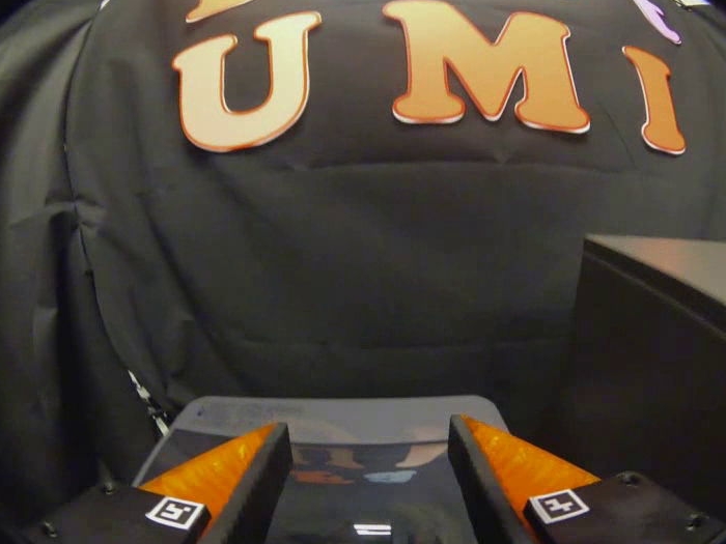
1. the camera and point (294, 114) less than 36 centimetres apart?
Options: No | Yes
No
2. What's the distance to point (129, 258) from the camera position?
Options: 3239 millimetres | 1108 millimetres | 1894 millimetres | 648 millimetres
648 millimetres
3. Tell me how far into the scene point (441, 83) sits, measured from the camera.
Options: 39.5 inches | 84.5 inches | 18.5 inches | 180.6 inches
18.5 inches
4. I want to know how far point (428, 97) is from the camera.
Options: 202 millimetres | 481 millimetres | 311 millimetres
481 millimetres
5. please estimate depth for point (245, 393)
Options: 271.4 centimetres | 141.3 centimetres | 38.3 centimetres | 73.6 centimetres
73.6 centimetres
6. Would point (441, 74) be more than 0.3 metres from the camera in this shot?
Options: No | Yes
Yes
